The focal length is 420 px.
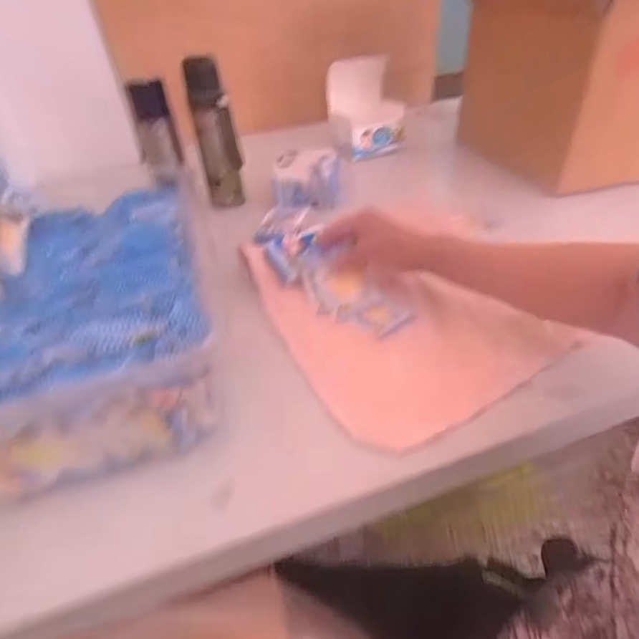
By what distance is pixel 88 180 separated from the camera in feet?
3.451

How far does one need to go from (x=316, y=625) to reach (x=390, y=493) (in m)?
0.111

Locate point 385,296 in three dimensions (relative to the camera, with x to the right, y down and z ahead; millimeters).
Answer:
(81, -28, 521)

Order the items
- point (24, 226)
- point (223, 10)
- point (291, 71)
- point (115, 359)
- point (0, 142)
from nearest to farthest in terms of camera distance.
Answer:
point (115, 359)
point (24, 226)
point (0, 142)
point (223, 10)
point (291, 71)

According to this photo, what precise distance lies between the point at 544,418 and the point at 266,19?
1080 millimetres

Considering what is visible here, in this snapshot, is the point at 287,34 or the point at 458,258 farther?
the point at 287,34

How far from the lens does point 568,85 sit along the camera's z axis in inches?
27.98

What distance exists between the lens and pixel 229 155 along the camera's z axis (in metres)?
0.749

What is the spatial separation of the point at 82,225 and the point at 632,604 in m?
0.600

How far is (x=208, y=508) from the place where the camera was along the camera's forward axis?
0.336m

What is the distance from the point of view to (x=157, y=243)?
45.5 centimetres

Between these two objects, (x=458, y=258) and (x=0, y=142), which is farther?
(x=0, y=142)

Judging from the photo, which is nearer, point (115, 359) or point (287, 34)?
point (115, 359)

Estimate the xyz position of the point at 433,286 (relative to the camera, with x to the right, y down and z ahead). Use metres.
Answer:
(0.139, -0.040, 0.512)

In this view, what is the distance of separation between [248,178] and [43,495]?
86.0 cm

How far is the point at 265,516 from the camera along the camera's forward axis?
0.328 metres

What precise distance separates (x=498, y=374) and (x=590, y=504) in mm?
770

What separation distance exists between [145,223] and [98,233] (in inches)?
2.67

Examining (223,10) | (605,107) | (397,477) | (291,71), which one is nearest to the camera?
(397,477)

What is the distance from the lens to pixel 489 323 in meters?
0.473

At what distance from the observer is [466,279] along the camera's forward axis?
1.536ft

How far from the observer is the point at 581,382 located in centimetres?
40.3

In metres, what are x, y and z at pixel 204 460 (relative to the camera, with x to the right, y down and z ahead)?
(-0.099, 0.122, 0.364)
